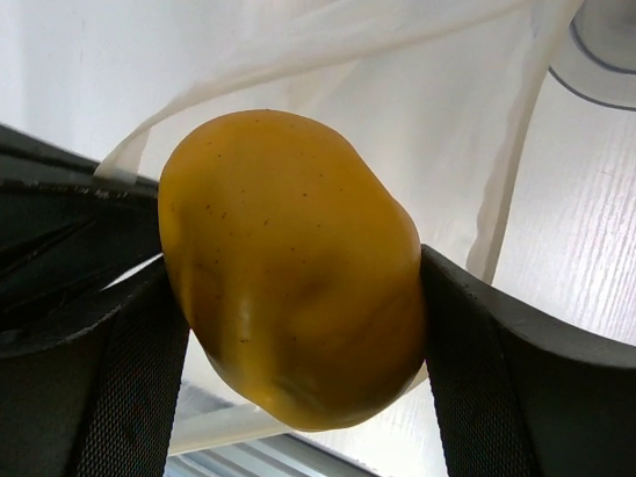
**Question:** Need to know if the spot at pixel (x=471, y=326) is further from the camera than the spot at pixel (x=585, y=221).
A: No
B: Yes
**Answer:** A

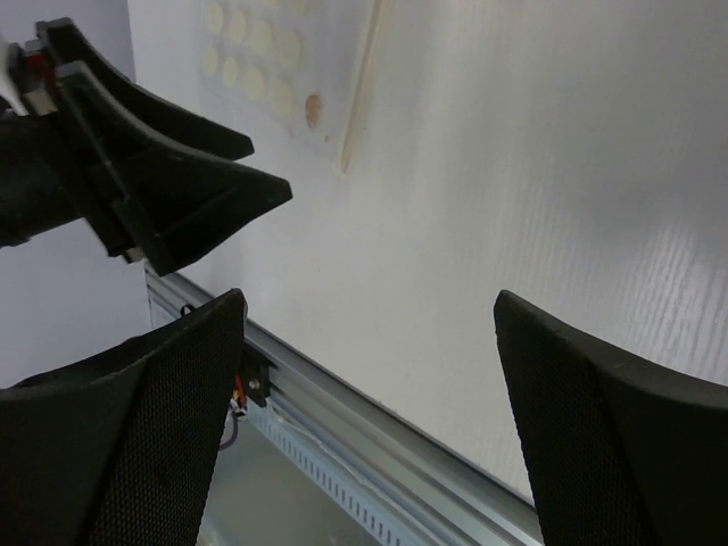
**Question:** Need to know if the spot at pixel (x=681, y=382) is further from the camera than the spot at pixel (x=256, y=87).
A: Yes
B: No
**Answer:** B

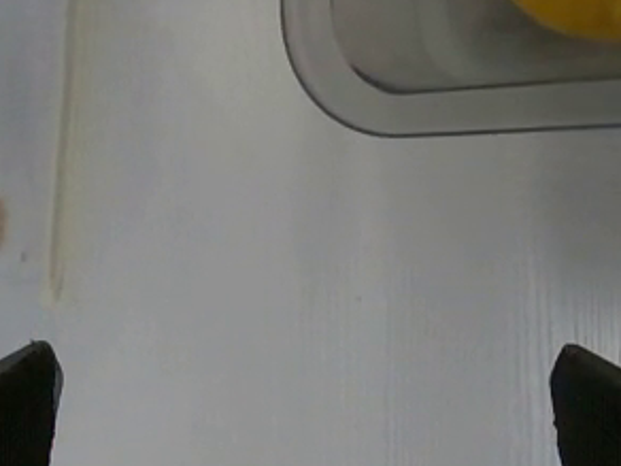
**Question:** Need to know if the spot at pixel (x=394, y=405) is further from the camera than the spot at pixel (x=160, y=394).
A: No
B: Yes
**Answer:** A

